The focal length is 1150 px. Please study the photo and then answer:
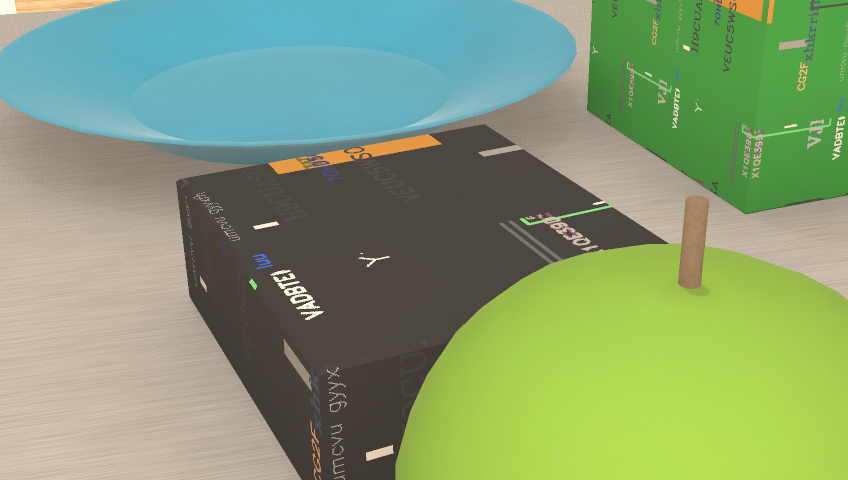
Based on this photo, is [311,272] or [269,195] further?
[269,195]

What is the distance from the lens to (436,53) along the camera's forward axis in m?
0.405

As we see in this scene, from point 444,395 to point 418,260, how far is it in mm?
79

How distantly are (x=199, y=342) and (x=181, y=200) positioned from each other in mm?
30

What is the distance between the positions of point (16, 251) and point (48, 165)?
57 mm

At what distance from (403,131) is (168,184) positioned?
0.229 ft

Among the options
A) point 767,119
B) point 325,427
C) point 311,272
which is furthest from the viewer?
point 767,119

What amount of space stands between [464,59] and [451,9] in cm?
3.8

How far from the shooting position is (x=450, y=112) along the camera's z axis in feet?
1.116

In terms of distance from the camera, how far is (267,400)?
0.209m

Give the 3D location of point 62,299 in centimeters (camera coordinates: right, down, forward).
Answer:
(-8.1, 1.3, 25.9)

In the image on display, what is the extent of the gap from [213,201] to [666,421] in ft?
0.457

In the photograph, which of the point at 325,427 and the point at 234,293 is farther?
the point at 234,293

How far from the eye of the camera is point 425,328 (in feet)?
0.611

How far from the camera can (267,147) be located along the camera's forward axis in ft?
0.982

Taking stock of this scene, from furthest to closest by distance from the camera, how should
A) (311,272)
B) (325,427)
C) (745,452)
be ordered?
1. (311,272)
2. (325,427)
3. (745,452)

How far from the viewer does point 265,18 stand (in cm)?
43.4

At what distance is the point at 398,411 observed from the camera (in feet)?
0.606

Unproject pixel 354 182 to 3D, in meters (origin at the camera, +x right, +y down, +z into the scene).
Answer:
(-0.015, -0.012, 0.241)

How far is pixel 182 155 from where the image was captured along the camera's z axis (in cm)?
33.4

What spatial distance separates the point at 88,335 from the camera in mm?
244

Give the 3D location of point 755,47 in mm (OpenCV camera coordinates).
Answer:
(80, -46, 278)
